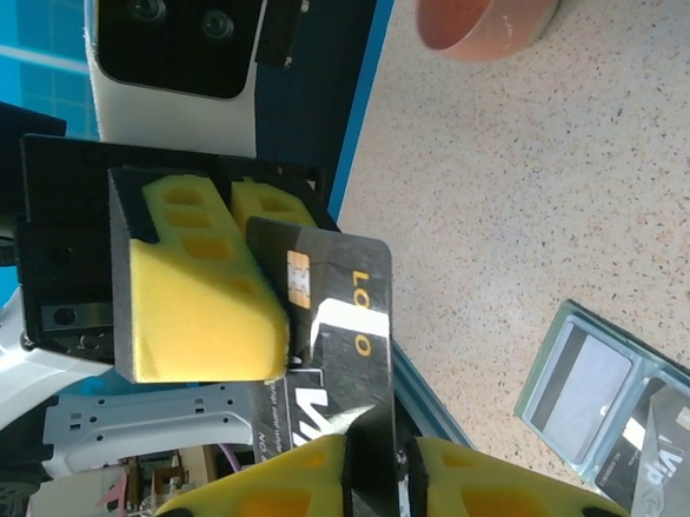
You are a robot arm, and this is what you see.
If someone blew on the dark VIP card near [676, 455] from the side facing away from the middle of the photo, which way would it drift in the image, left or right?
left
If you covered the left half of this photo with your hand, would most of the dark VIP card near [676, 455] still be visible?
yes
